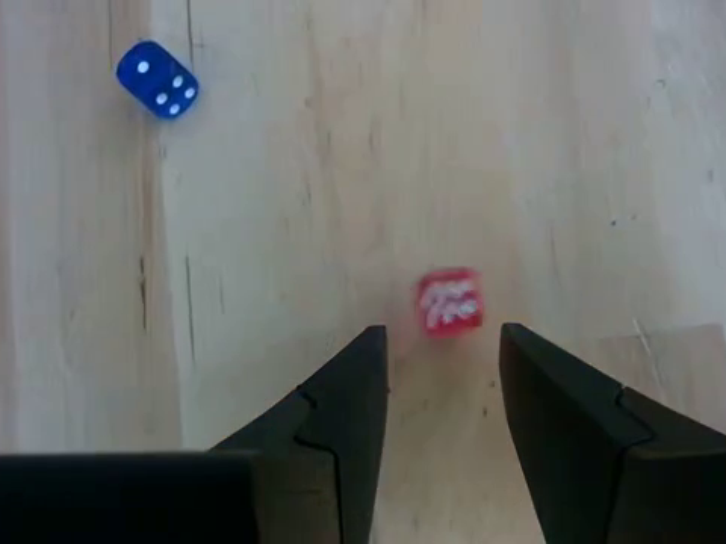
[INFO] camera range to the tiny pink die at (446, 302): 121 millimeters
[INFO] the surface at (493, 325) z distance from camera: 121 millimeters
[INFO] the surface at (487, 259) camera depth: 122 millimeters
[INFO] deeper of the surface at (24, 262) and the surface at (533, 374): the surface at (24, 262)
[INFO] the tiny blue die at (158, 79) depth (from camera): 127 millimeters
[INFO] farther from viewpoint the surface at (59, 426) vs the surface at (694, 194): the surface at (59, 426)
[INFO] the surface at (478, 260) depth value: 123 millimeters
